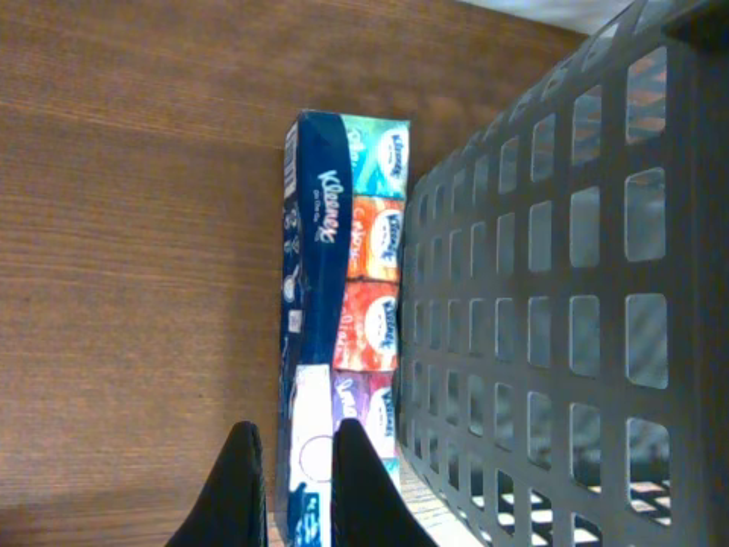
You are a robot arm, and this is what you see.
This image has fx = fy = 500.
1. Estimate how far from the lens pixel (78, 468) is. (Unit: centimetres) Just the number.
28.9
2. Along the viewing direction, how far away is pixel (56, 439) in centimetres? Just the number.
28.6
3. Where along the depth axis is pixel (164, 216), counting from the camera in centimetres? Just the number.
31.9
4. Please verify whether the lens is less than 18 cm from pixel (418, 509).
no
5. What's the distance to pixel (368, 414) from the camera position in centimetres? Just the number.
29.8
